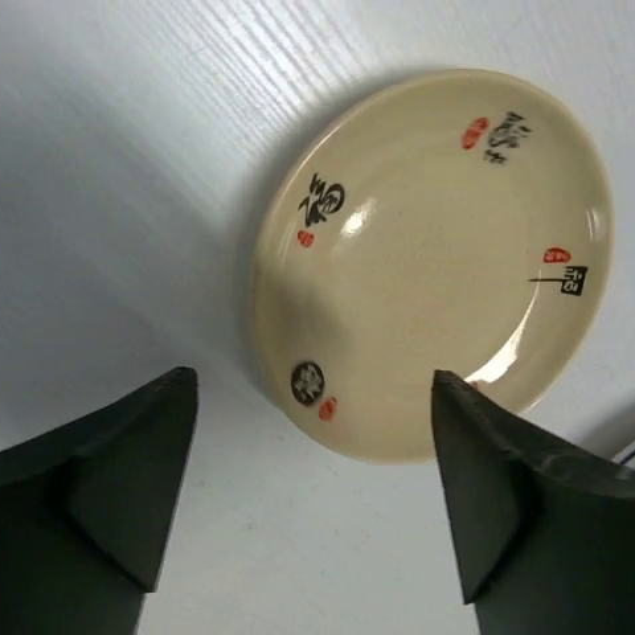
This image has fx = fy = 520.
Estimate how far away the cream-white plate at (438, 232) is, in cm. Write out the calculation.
Physical size ~ 14.8 cm
Edge pixels: (258, 350), (603, 173)
Apparent size = sqrt((603 - 258)**2 + (350 - 173)**2) = 388 px
Depth = focal length * physical size / apparent size = 520 * 14.8 / 388 = 19.8 cm
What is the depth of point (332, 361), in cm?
20.9
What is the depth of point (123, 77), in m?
0.151
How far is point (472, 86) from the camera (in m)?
0.173
